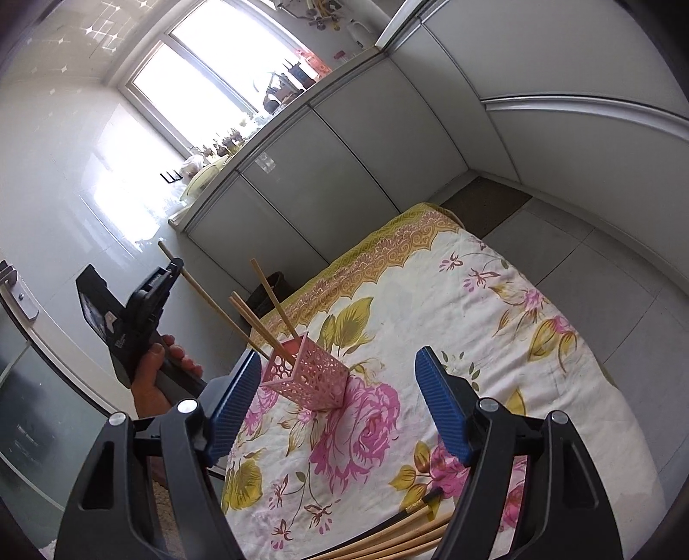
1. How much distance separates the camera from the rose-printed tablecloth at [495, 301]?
Around 292 millimetres.
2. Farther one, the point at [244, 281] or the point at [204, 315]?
The point at [244, 281], by depth.
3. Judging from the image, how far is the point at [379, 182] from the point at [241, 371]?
Around 1092 millimetres, point to point.
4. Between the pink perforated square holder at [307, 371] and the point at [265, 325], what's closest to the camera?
Closer: the pink perforated square holder at [307, 371]
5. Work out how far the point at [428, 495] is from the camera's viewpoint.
Roughly 185 millimetres from the viewpoint.
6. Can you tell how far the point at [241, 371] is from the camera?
Its depth is about 96 millimetres.
